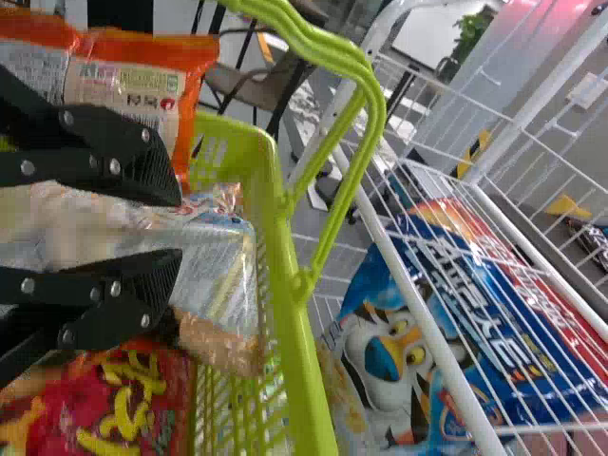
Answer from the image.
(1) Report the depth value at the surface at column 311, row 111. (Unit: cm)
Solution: Depth: 340.6 cm.
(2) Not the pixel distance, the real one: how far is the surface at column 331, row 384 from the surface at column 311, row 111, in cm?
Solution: 318.8 cm or so.
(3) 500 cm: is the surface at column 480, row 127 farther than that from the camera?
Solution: No.
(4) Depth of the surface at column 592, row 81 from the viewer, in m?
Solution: Its depth is about 1.500 m.
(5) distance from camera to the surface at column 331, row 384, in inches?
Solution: Roughly 18.5 in from the viewpoint.
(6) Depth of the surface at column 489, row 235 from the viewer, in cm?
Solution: Approximately 45.8 cm.
